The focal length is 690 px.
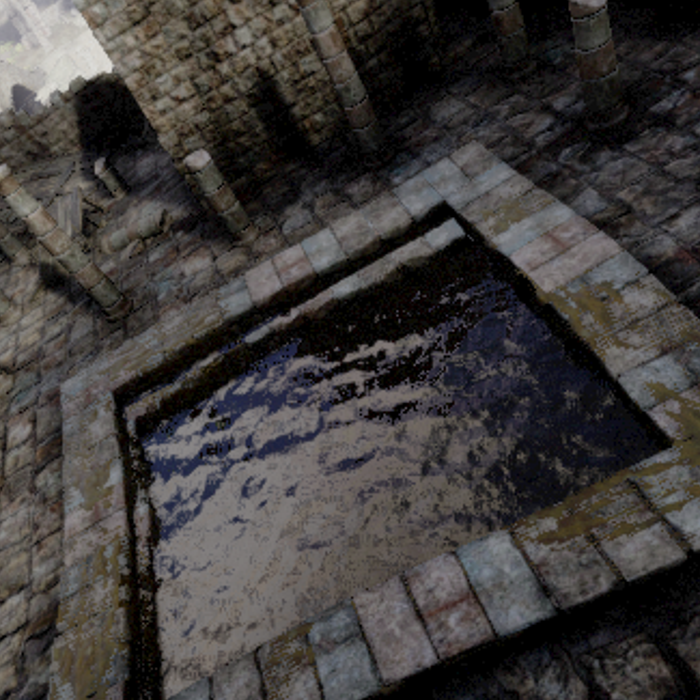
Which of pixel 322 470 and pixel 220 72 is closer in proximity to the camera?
pixel 322 470

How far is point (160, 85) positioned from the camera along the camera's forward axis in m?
16.4

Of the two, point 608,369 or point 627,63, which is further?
point 627,63

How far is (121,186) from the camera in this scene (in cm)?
2199

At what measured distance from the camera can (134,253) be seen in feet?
60.4

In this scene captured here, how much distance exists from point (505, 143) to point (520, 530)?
909 centimetres

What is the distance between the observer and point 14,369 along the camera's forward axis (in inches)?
668

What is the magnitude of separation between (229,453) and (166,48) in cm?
954

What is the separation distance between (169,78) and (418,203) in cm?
690

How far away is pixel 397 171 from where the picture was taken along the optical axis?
15.6 m

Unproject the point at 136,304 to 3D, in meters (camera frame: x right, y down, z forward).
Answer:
(-5.10, -0.99, 16.44)

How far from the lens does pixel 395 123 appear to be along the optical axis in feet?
57.0

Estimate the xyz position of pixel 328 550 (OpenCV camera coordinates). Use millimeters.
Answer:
(-316, 2840, 9370)

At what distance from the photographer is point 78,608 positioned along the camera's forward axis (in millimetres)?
9845

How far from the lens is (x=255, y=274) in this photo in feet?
47.0

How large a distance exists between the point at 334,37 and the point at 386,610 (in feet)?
36.9

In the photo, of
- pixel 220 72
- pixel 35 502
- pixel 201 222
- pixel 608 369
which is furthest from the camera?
pixel 201 222

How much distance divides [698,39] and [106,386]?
13.1m

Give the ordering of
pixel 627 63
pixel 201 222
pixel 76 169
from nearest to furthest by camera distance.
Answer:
pixel 627 63 < pixel 201 222 < pixel 76 169

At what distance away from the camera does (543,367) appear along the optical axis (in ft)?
33.3

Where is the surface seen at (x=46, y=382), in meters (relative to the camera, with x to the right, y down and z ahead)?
(-7.07, 0.81, 15.72)

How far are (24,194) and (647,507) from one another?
1285 centimetres
